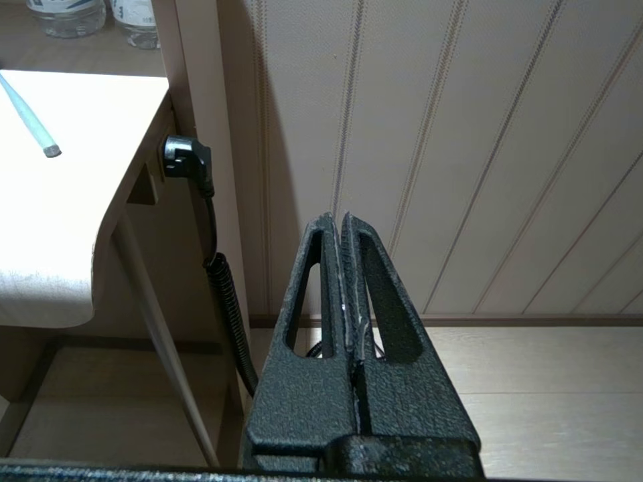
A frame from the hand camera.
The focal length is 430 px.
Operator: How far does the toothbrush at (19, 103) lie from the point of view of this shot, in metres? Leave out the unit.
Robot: 0.346
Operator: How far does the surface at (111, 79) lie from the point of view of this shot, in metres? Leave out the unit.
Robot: 0.381
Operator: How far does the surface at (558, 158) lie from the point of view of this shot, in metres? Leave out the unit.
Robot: 0.814
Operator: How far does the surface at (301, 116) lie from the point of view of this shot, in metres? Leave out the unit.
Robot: 0.716
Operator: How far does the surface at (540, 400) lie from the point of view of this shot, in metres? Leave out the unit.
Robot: 1.071
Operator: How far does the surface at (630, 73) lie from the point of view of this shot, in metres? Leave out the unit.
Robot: 0.693
